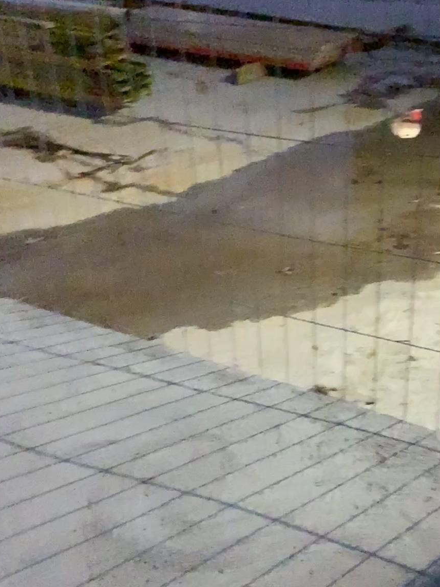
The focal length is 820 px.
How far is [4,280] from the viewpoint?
3.92 meters

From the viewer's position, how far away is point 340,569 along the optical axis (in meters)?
1.88

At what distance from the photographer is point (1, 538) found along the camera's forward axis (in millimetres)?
2103

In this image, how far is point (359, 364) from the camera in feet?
10.3

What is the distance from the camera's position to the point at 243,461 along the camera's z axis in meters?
2.28

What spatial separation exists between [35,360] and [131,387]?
0.44m

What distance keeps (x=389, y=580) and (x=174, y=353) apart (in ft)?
4.31

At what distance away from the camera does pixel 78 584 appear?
193 centimetres

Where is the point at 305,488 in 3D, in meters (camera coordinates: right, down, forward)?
(0.23, 0.52, 2.15)

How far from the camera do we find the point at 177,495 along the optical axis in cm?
218

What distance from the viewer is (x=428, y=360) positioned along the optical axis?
3.14 meters

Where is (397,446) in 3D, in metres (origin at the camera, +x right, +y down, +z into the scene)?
(0.50, 0.43, 2.27)

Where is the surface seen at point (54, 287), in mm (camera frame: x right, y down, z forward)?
(-767, -24, 3876)

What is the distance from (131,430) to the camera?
2470 millimetres
